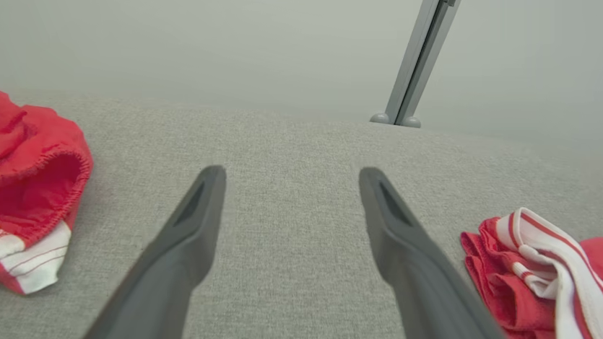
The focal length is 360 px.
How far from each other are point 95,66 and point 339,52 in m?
0.456

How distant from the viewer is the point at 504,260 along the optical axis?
229mm

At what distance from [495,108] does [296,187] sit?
2.030 ft

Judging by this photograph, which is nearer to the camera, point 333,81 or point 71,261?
point 71,261

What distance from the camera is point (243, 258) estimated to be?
22.7cm

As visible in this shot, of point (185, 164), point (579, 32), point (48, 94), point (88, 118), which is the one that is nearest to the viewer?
point (185, 164)

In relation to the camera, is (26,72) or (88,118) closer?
(88,118)

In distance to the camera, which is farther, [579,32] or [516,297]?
[579,32]

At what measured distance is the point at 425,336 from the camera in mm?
63

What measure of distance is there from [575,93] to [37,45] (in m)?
1.058

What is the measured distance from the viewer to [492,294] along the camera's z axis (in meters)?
0.221

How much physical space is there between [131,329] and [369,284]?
18.5 centimetres

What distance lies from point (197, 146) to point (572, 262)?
0.290m

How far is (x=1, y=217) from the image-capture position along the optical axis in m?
0.205

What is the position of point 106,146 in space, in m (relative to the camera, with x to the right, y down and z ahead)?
(-0.168, -0.020, 0.302)

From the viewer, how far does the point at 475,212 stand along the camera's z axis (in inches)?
11.86

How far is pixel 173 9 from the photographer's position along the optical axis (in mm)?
594

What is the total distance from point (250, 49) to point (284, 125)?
0.307 m

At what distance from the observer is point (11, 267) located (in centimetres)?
17.8

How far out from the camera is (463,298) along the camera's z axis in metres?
0.066

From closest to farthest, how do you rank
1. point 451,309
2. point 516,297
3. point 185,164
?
point 451,309 → point 516,297 → point 185,164

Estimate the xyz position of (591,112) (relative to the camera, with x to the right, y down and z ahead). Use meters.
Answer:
(0.627, -0.122, 0.739)

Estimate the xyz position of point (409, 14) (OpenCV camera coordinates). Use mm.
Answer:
(190, -276, 611)
